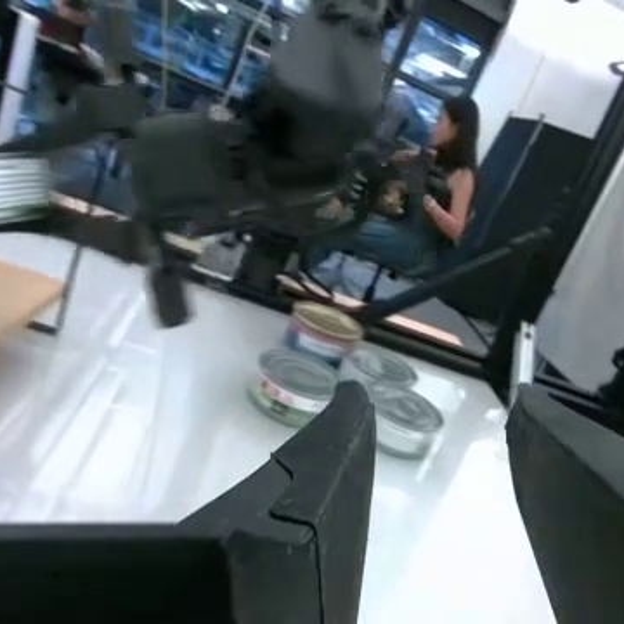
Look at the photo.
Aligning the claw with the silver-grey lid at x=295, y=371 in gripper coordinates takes 98 mm left and 175 mm down.
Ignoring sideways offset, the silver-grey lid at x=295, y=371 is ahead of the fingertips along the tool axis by 388 mm.
